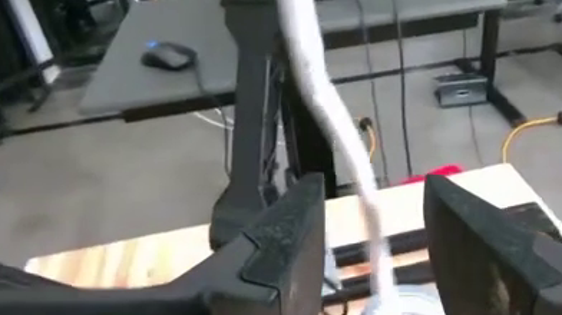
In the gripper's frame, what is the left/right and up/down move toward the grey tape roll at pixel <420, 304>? Right: 8.2cm, down: 30.7cm
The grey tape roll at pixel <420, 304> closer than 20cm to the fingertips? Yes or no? No
